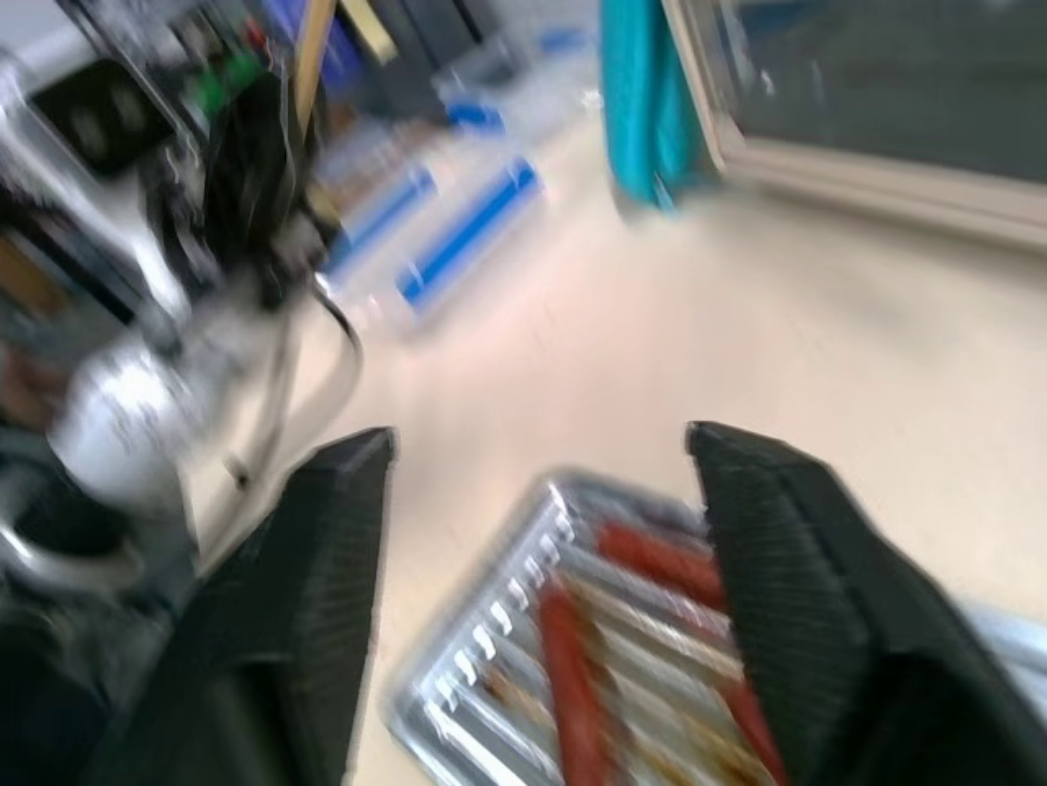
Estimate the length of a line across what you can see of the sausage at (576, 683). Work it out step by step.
True span ≈ 1.6 cm
Edge pixels: (552, 688), (594, 681)
Span in pixels = √((594 − 552)² + (688 − 681)²) = 43 px
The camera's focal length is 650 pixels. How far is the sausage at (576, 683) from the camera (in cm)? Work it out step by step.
Depth = focal length × true span / span in pixels = 650 × 1.6 / 43 = 24.2 cm
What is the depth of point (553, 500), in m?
0.34
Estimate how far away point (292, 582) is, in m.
0.06
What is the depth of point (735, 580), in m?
0.09
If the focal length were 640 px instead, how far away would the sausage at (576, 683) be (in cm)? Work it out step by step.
Depth = focal length × true span / span in pixels = 640 × 1.6 / 43 = 23.8 cm
